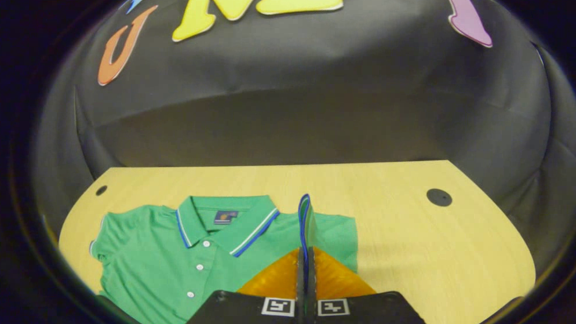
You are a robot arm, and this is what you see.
farthest of the shirt at (x=168, y=256) and the spot at (x=367, y=169) = spot at (x=367, y=169)
more remote of the spot at (x=242, y=179) and the spot at (x=175, y=279) = spot at (x=242, y=179)
the spot at (x=408, y=48) distance from viewpoint (cm) = 20.7
closer one (the spot at (x=267, y=169), the spot at (x=308, y=113)) = spot at (x=308, y=113)
the spot at (x=226, y=293) camera depth (cm) = 6.2
